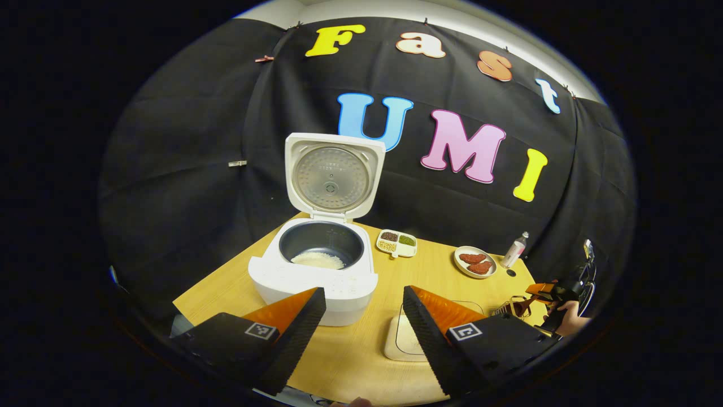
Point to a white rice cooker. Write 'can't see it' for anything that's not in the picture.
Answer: (316, 277)
